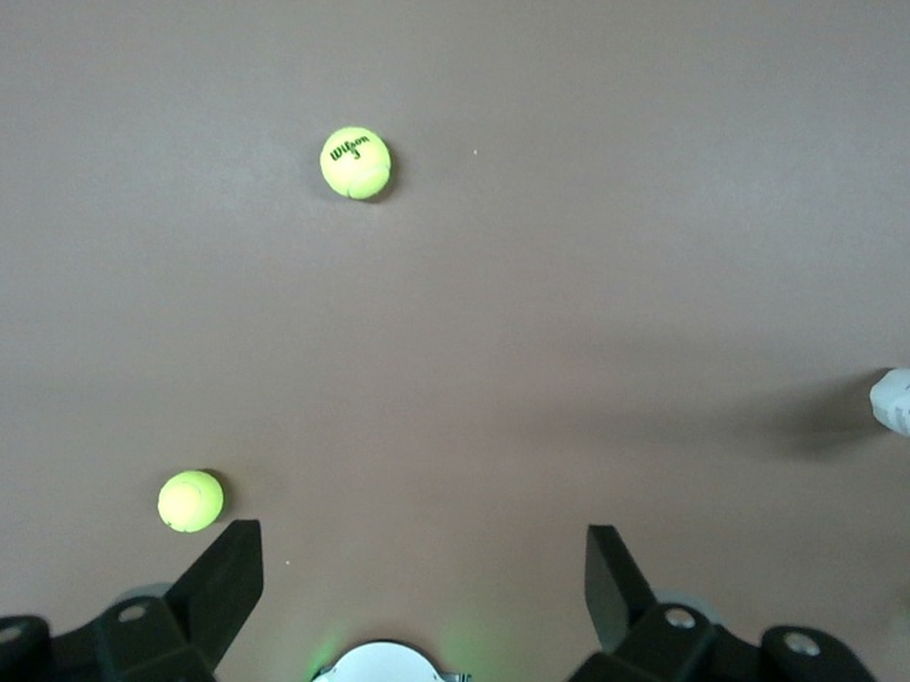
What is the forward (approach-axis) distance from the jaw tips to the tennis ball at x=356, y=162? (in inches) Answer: 15.1 inches
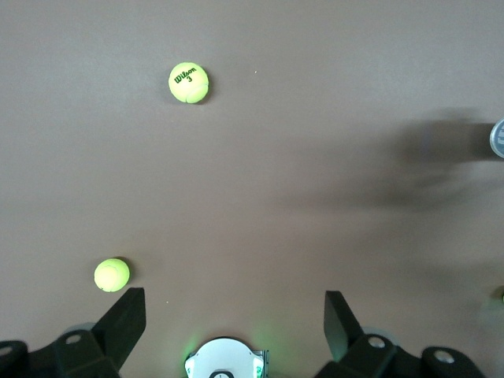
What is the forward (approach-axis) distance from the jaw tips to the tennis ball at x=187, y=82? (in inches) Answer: 14.5 inches
